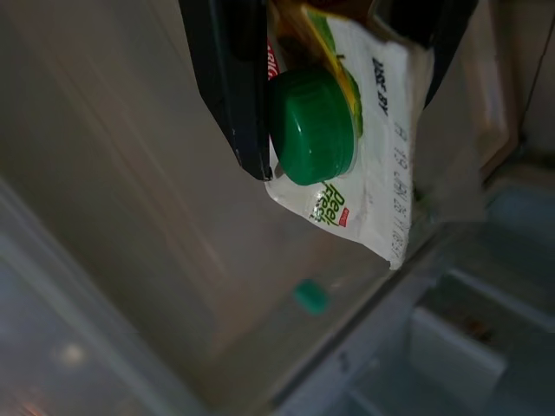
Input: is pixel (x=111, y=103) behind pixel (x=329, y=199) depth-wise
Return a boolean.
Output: True
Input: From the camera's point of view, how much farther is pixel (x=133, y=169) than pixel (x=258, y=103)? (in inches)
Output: Approx. 8 in
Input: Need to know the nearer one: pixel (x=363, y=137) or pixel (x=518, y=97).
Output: Pixel (x=363, y=137)
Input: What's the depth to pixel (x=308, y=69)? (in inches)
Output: Approx. 3 in
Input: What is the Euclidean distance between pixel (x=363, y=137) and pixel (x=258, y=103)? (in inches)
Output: Approx. 1 in
